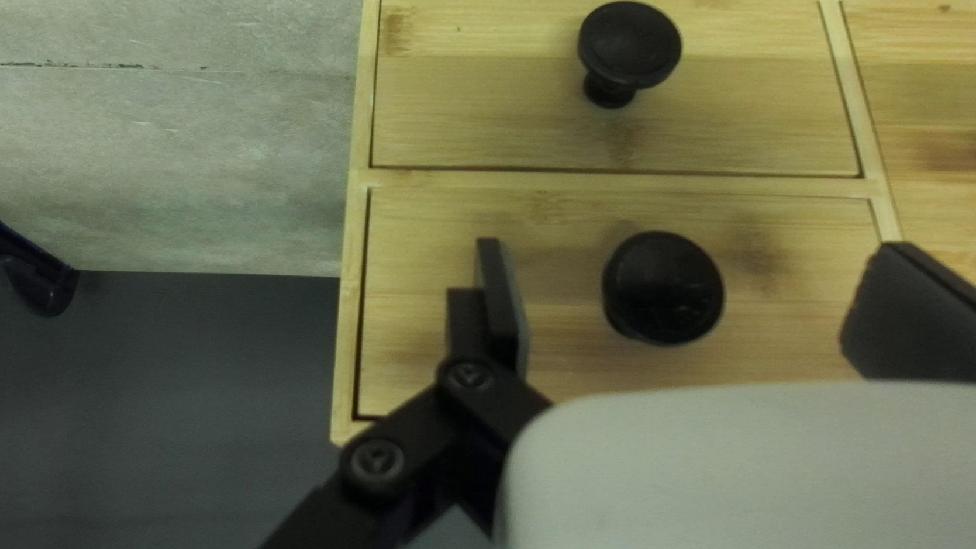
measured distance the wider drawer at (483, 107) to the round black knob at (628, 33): 2 inches
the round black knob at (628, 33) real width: 1 inch
